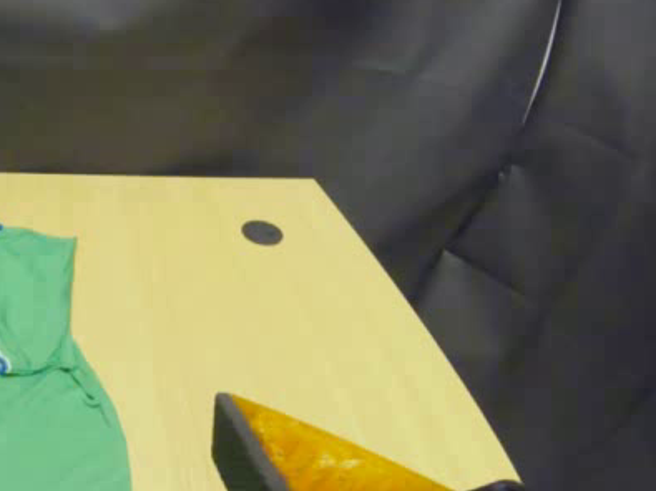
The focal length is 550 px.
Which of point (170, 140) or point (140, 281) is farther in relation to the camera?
point (170, 140)

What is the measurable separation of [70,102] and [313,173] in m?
0.39

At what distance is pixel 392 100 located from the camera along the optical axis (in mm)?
783

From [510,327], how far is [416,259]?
245 millimetres

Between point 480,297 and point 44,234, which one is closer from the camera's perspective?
point 44,234

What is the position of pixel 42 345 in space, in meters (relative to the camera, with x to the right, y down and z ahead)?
(-0.236, 0.105, 0.405)

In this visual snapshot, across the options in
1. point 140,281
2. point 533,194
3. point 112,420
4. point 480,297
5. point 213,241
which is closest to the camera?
point 112,420

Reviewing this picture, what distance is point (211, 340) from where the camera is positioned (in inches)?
19.45

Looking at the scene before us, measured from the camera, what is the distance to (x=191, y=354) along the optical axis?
0.47m

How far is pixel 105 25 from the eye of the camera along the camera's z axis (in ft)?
1.78

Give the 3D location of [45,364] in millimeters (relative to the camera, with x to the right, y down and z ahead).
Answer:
(-224, 119, 391)

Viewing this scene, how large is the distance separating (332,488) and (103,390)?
0.35m

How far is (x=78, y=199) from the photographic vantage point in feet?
2.04

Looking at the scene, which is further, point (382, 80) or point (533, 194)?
point (533, 194)

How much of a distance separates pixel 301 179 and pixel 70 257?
0.41 meters

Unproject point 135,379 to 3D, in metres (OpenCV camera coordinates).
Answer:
(-0.154, 0.132, 0.423)

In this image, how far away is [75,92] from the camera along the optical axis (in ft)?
1.91

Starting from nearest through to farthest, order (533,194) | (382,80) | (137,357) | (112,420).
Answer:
(112,420), (137,357), (382,80), (533,194)

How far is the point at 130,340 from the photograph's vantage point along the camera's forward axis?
0.46 m

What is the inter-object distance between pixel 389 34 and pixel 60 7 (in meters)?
0.45

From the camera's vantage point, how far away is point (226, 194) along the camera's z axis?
0.74 m

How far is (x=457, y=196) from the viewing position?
0.94 m

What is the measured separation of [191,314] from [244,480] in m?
0.41
